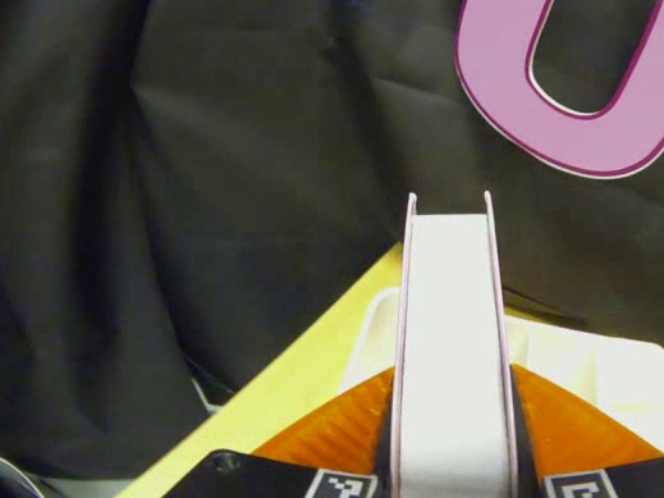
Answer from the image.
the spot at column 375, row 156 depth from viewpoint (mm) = 578
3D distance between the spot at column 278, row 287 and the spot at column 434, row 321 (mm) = 578
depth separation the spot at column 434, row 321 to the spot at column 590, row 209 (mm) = 284
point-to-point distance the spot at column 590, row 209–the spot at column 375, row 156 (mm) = 312
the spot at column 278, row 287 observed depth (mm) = 697
